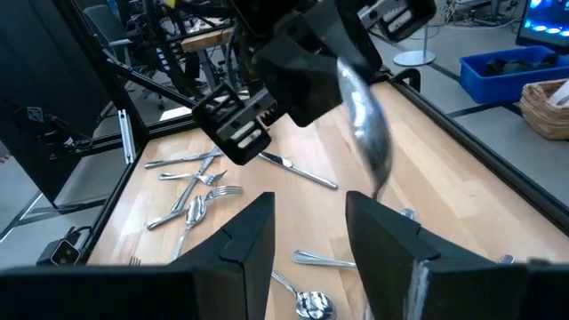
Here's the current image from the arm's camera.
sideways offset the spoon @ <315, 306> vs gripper right by 27 mm
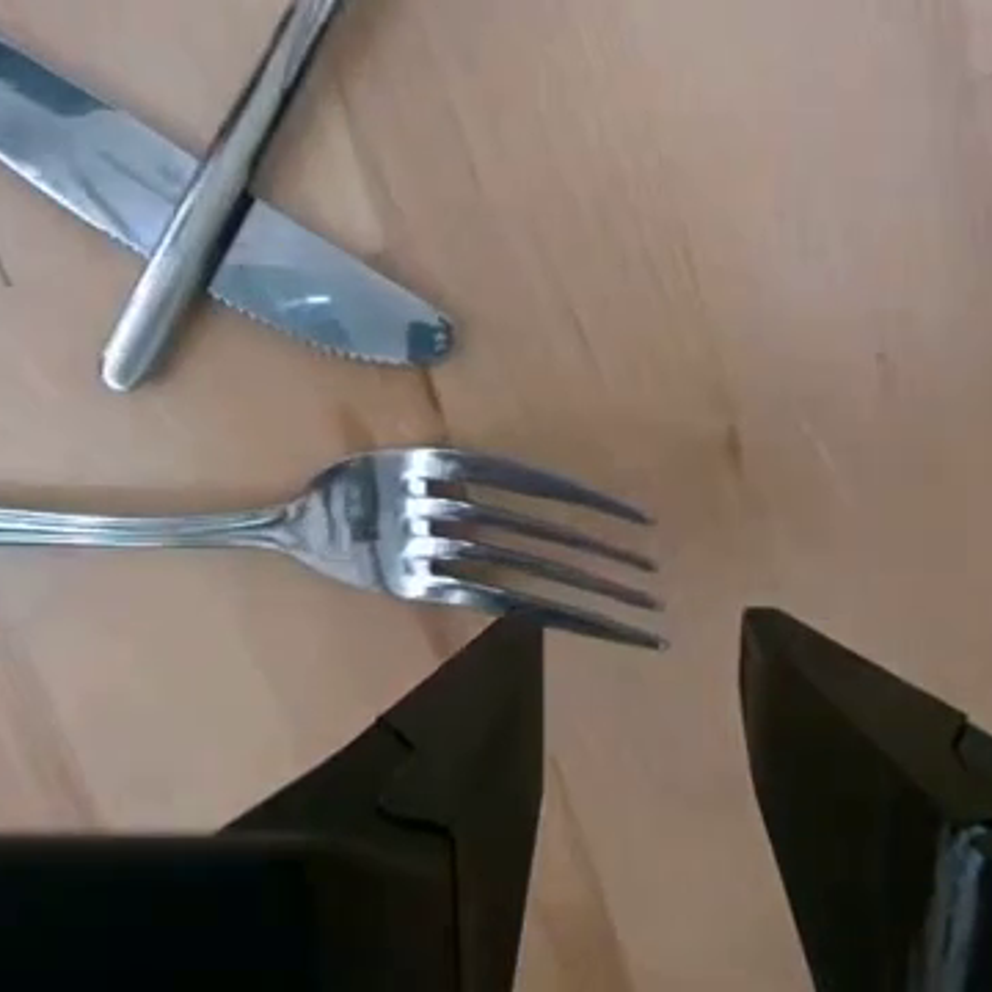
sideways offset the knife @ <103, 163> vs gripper left by 88 mm
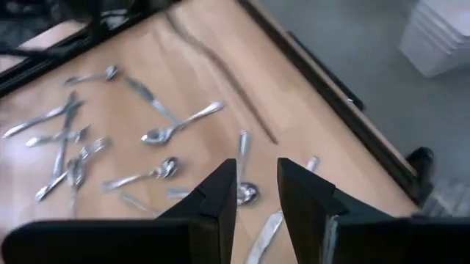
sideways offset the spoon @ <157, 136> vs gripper left by 167 mm
